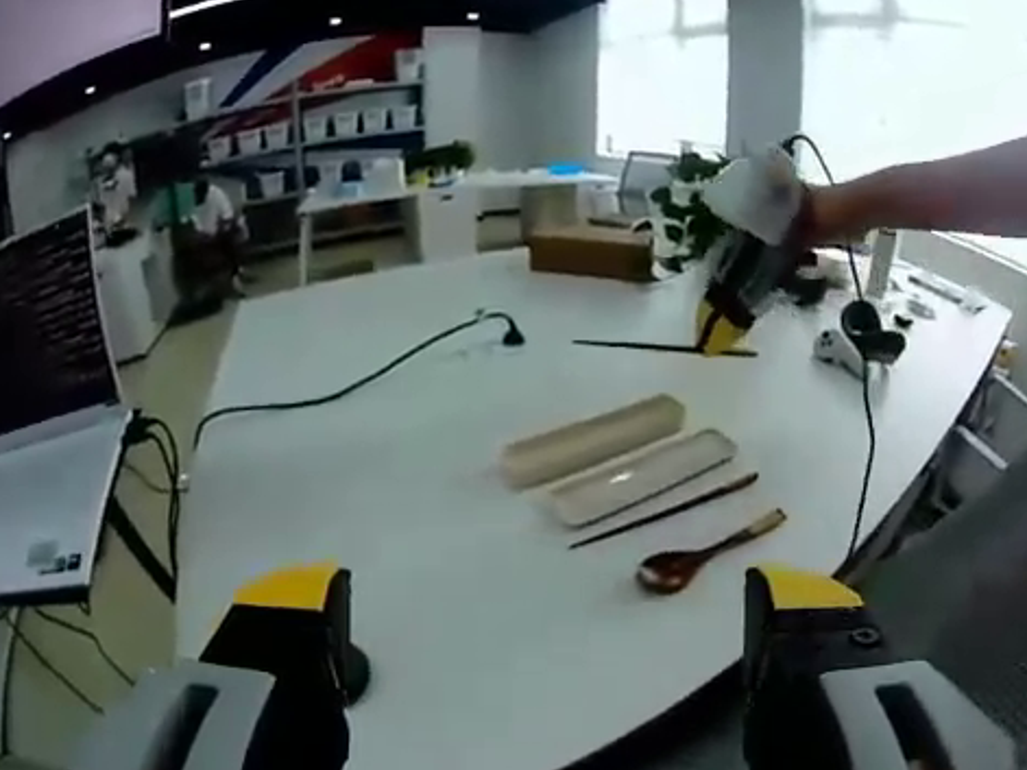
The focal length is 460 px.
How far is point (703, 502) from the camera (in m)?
0.452
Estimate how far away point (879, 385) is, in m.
0.679
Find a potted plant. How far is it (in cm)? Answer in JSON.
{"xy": [685, 227], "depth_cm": 112.7}
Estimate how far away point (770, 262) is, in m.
0.360
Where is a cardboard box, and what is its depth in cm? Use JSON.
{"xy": [585, 249], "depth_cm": 114.1}
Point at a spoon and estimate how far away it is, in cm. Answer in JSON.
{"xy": [666, 570], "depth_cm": 36.8}
